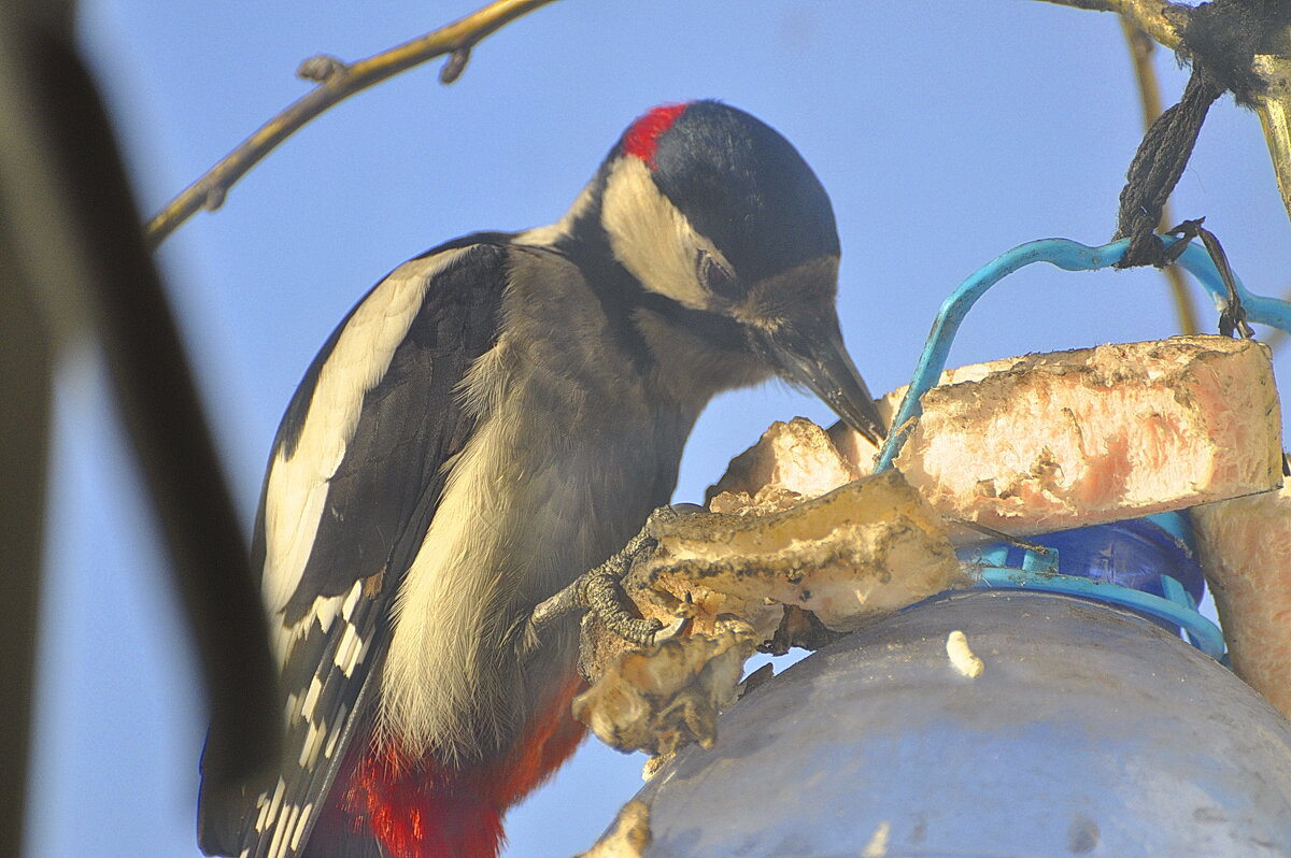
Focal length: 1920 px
The spot at pixel (1250,367) lies at roughly 10.7 inches from the camera.
The block of suet at (1096,432) lies at roughly 10.9 inches from the camera.
The spot at pixel (292,626) lies at roughly 16.3 inches from the camera.
The spot at pixel (1102,370) lies at roughly 11.0 inches from the camera.
